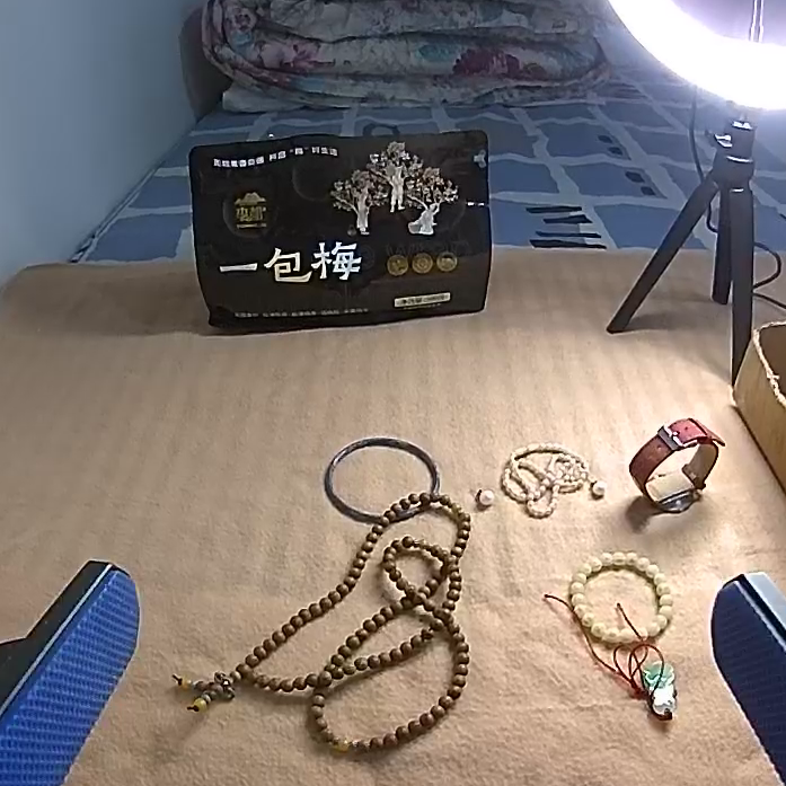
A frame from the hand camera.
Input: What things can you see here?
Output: Black package, bead strands, bangle, watch, bracelet, ring light, tripod, box, bedding.
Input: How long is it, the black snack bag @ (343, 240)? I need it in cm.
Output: 23.7 cm
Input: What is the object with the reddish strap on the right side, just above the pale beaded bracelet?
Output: It is a wristwatch with a reddish-brown strap.
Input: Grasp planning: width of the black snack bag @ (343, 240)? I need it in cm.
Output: 15.3 cm
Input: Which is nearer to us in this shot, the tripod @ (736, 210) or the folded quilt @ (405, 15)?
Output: The tripod
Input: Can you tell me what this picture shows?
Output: Beaded jewelry, a bangle, a watch and a black package are laid out on a tan cloth, lit by a ring light, with blue gripper jaws at the edges.
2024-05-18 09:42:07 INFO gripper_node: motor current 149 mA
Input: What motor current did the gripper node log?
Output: The gripper node logged a motor current of 149 mA.
